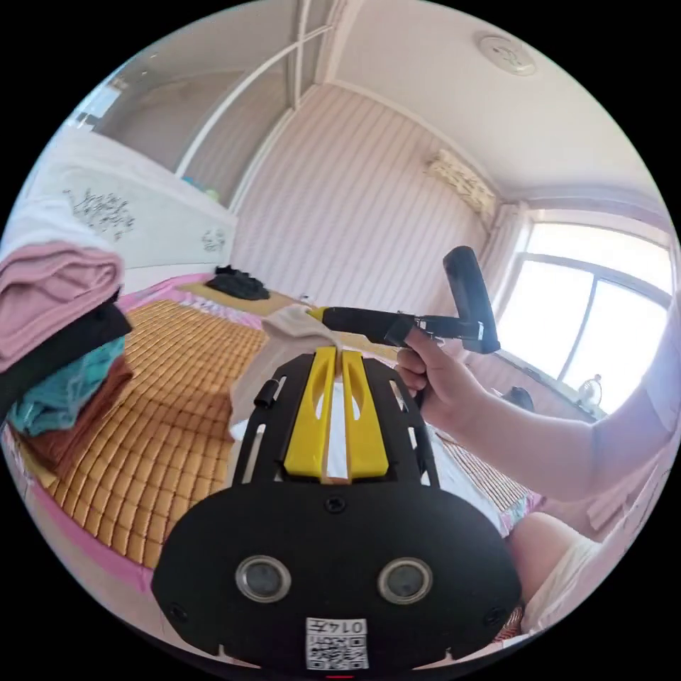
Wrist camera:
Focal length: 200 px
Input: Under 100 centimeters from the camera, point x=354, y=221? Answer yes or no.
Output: No.
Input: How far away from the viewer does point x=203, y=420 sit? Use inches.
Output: 10.9 inches.
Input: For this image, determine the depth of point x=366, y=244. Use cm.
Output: 167.1 centimeters.
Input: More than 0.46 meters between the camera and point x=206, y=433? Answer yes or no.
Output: No.
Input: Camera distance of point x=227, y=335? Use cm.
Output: 59.6 centimeters.
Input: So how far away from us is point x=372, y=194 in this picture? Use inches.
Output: 57.6 inches.
